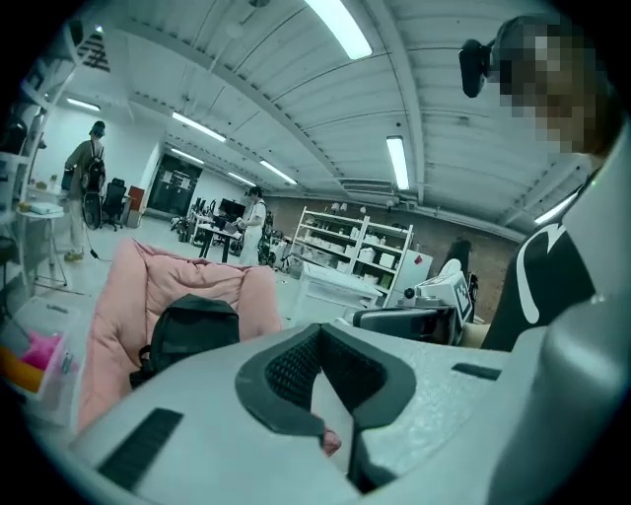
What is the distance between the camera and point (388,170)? 2.66m
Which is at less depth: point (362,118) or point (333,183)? Point (362,118)
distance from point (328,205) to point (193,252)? 3.66m
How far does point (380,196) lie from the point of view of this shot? 3.32m
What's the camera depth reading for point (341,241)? 3.82m
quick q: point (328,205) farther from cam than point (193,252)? Yes
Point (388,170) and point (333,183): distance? 1.66m
